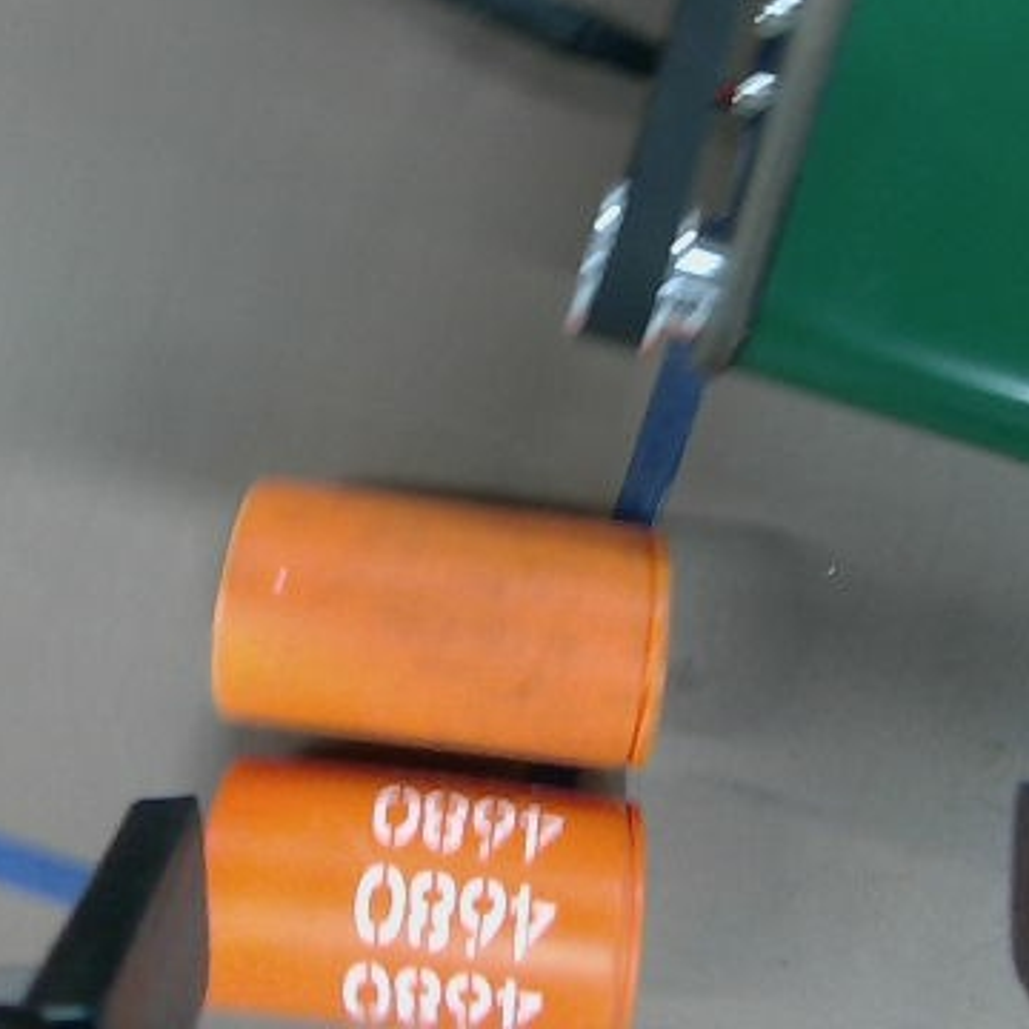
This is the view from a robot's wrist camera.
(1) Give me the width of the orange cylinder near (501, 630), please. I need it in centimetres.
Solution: 4.8
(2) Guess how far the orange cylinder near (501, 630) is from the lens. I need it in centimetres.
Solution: 24.8
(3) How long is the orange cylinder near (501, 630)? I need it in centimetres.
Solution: 8.4
